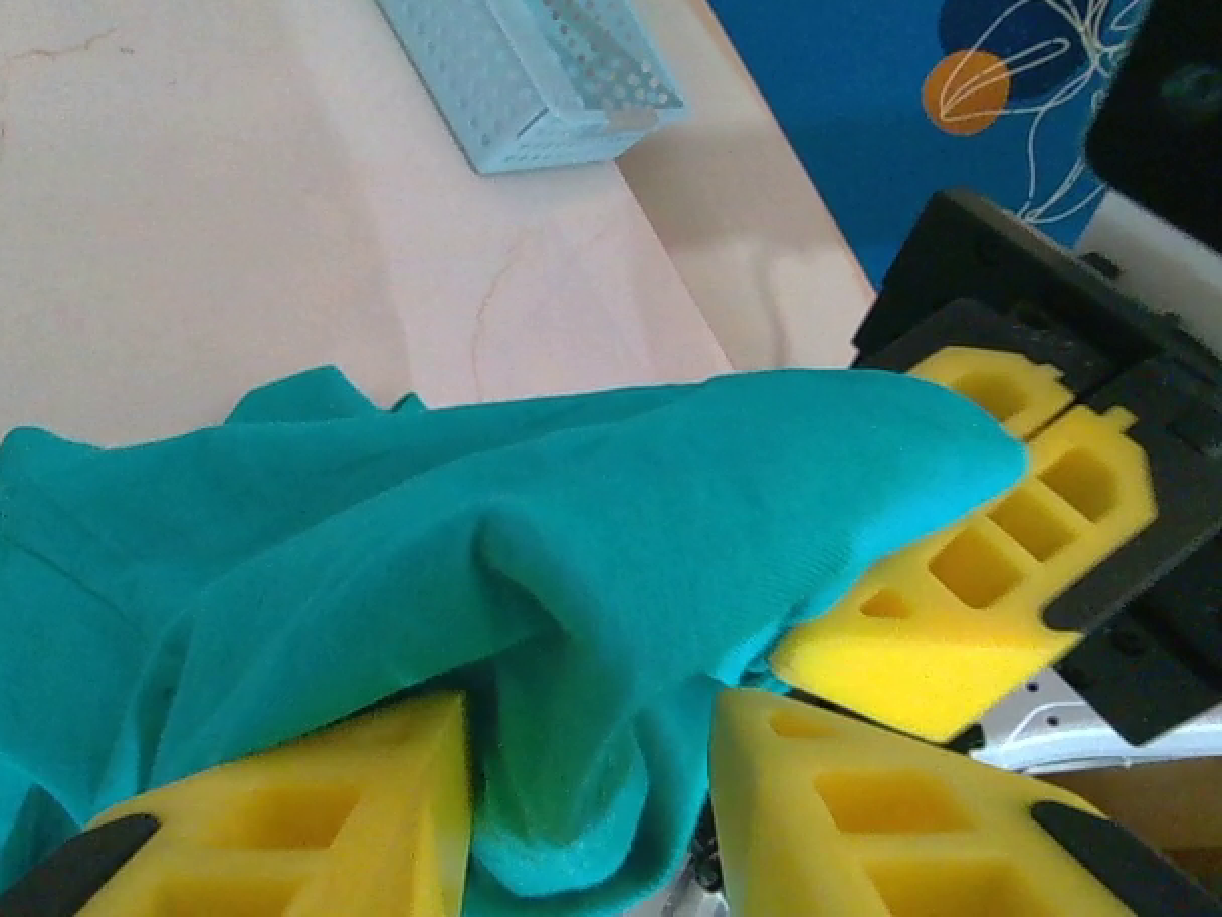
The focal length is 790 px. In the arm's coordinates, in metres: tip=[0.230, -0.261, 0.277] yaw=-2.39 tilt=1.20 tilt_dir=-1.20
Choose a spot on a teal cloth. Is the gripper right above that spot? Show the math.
Teal cloth: pixel (593, 560)
Where the gripper would land: (36, 881)
Offset right in the image: about -0.016 m, after correcting for the viewing angle (in raw pixels, the point is right of the landing spot)
Offset up in the image: about 0.011 m
Image right, in the arm's axes = (cos(yaw), sin(yaw)) = (cos(-2.39), sin(-2.39)) = (-0.731, -0.683)
Image up, in the arm's axes = (-sin(yaw), cos(yaw)) = (0.683, -0.731)
Move = offset right * image right + offset up * image up = -0.016 * (-0.731, -0.683) + 0.011 * (0.683, -0.731) = (0.019, 0.003) m
Target = tip + move = (0.230, -0.261) + (0.019, 0.003) = (0.249, -0.258) m
Distance to move = sqrt(0.019^2 + 0.003^2) = 0.019 m
Lined up (within 0.02 m)? 0.019 < 0.02, so yes
